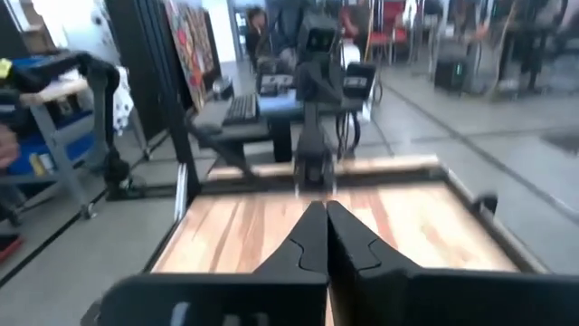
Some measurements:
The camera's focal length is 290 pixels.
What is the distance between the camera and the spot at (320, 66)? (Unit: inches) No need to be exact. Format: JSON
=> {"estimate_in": 17}
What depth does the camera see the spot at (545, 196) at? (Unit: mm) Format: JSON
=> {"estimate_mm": 2308}
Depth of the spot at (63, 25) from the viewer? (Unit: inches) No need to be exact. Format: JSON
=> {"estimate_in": 131}
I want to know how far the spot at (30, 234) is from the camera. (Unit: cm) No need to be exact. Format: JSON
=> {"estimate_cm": 219}
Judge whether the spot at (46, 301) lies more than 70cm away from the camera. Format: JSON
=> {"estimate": true}
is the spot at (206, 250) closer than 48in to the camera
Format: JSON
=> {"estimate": true}
